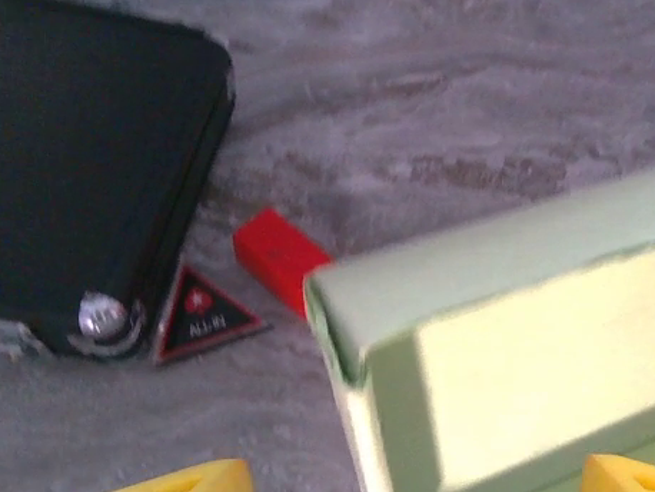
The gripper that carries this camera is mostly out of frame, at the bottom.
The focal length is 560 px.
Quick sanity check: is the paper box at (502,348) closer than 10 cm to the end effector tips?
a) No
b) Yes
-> b) Yes
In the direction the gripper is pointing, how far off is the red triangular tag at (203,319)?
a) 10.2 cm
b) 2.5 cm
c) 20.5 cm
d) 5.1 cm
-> c) 20.5 cm
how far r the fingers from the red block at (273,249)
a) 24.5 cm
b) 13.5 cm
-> a) 24.5 cm
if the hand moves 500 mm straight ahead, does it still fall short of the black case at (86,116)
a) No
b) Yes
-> a) No
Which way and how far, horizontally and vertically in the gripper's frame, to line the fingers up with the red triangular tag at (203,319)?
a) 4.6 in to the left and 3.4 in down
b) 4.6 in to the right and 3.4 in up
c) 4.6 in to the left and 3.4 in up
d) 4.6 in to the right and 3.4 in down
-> a) 4.6 in to the left and 3.4 in down
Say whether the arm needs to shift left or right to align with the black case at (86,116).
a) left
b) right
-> a) left
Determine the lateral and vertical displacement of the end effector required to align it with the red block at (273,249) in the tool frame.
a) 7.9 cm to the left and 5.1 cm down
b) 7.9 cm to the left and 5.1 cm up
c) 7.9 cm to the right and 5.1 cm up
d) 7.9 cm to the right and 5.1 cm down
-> a) 7.9 cm to the left and 5.1 cm down
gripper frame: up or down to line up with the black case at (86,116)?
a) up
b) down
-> a) up
